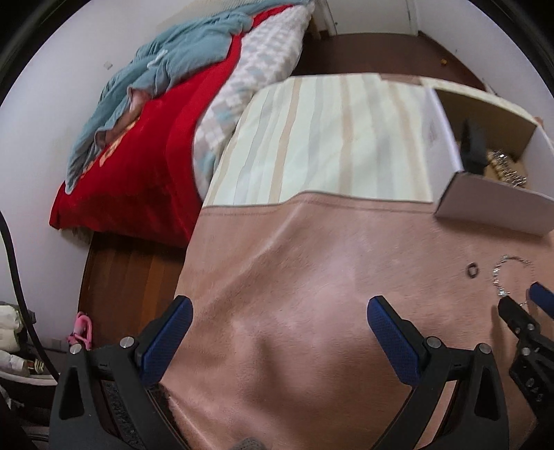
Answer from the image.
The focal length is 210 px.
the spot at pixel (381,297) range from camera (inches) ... 3.9
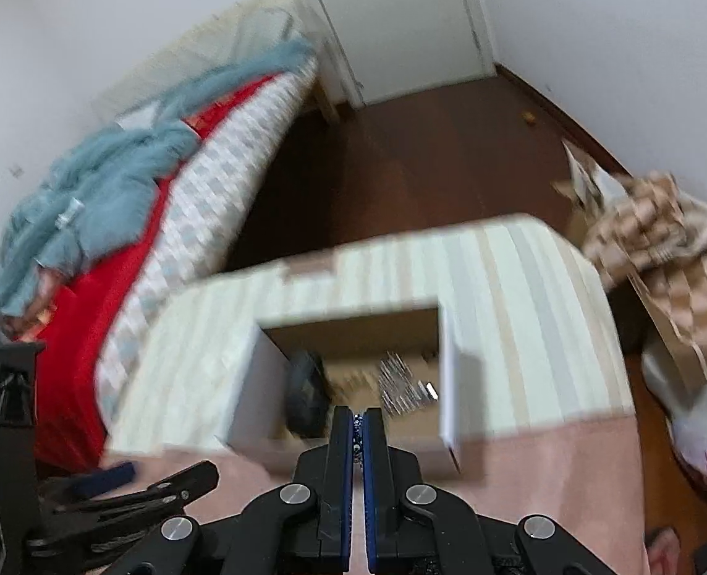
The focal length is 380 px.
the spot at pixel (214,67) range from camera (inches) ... 74.5
